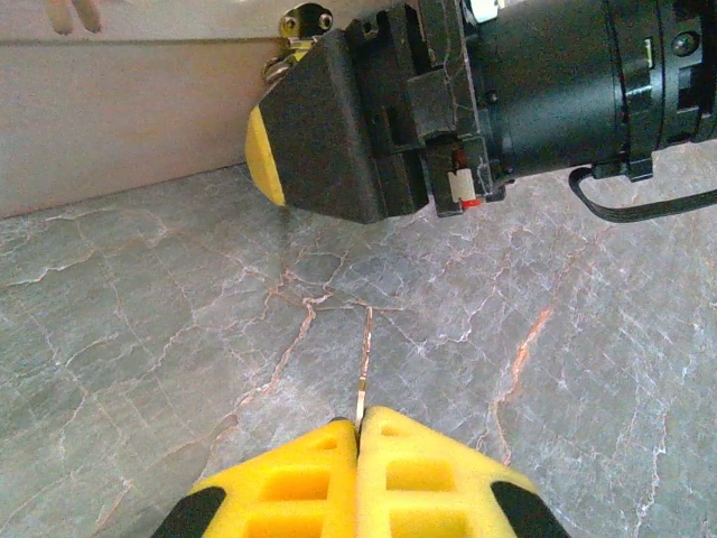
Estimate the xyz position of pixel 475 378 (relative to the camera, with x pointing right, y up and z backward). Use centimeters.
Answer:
(5.6, -4.9, -19.9)

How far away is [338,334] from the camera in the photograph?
0.185 metres

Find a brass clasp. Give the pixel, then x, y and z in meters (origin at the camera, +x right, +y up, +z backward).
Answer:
[304,20], at (-0.017, 0.086, -0.151)

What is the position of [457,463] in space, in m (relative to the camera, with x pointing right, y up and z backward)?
(0.016, -0.030, -0.068)

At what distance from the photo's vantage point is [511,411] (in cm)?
19.8

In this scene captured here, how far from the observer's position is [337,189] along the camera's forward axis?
144 mm

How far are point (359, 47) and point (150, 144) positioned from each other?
0.088 meters

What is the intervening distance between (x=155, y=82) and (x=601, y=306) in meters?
0.253

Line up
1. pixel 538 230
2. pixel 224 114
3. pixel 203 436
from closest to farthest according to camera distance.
pixel 203 436, pixel 224 114, pixel 538 230

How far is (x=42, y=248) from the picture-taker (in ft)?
0.518

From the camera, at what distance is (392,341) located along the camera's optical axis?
19.3 centimetres

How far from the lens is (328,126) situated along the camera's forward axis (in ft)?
0.452

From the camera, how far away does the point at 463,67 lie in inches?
4.47

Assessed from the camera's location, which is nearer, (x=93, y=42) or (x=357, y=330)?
(x=93, y=42)

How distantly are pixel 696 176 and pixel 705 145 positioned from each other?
0.077 m

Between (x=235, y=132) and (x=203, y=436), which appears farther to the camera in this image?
(x=235, y=132)

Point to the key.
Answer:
(365,364)

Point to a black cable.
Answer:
[639,207]

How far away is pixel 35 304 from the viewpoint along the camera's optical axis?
14.8 centimetres

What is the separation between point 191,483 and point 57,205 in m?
0.115
